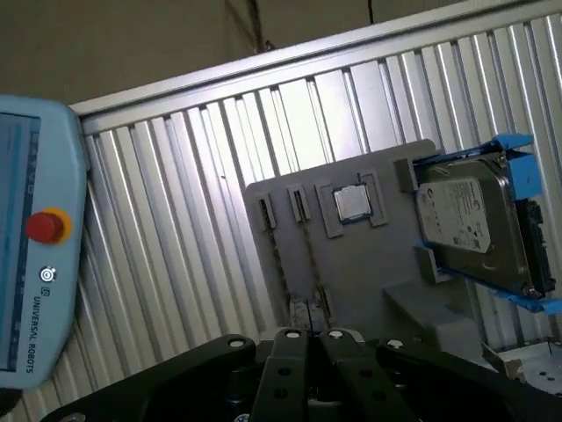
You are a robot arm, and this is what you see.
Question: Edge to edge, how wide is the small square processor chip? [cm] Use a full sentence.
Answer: In reality, the small square processor chip is 3 centimetres wide.

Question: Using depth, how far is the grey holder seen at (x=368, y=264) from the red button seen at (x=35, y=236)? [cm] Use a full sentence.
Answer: The 3D distance between the grey holder and the red button comes to 33 centimetres.

